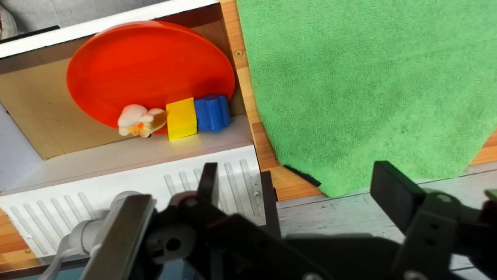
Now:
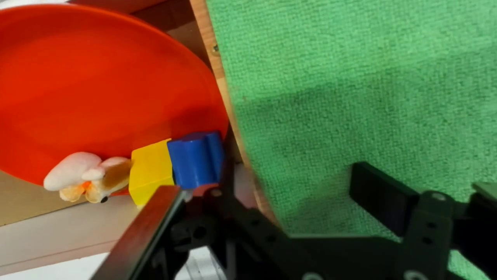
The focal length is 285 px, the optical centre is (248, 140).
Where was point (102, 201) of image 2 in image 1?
[148, 136]
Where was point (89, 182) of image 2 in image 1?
[142, 124]
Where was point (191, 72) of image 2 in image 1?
[212, 57]
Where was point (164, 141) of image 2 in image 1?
[190, 99]
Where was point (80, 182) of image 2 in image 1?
[137, 124]
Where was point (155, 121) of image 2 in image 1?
[185, 85]
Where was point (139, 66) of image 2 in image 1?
[181, 52]
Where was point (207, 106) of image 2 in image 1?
[220, 78]
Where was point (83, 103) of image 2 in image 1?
[141, 73]
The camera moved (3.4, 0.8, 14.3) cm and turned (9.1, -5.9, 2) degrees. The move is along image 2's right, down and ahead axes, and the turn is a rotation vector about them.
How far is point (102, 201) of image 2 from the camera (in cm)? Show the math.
In image 1: (148, 136)
Lens distortion: small
Without the rotation = (148, 136) rotated by (-9.1, 5.9, -2) degrees = (180, 184)
Parallax in x = 180 - 102 = 78 px
Pixels from centre = 180 - 248 = -68 px
Depth = (focal length * move right - pixels from centre * move ahead) / parallax = (285 * 3.4 - (-68) * 14.3) / 78 = (969 - (-972.4)) / 78 = 1941.4 / 78 = 24.9 cm
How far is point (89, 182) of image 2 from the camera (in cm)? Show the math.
In image 1: (142, 124)
Lens distortion: small
Without the rotation = (142, 124) rotated by (-9.1, 5.9, -2) degrees = (174, 172)
Parallax in x = 174 - 89 = 85 px
Pixels from centre = 174 - 248 = -74 px
Depth = (focal length * move right - pixels from centre * move ahead) / parallax = (285 * 3.4 - (-74) * 14.3) / 85 = (969 - (-1058.2)) / 85 = 2027.2 / 85 = 23.8 cm
